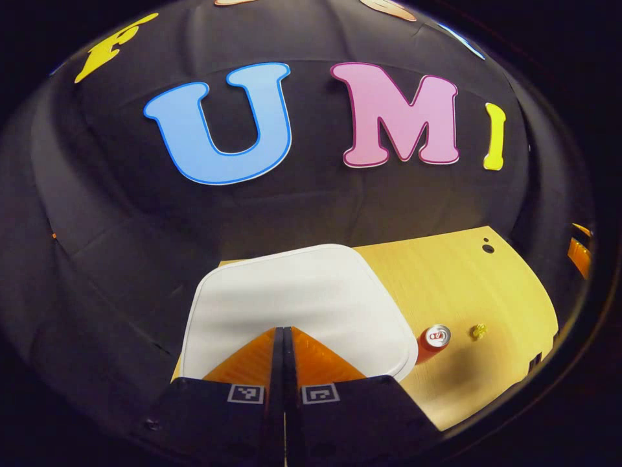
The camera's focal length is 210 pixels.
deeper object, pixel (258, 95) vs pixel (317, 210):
pixel (317, 210)
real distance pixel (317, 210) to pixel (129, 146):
574mm
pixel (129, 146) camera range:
340mm
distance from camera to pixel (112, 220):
440mm
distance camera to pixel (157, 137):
352mm
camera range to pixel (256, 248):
665mm
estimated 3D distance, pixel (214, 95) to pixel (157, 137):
185mm
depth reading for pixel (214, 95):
324mm
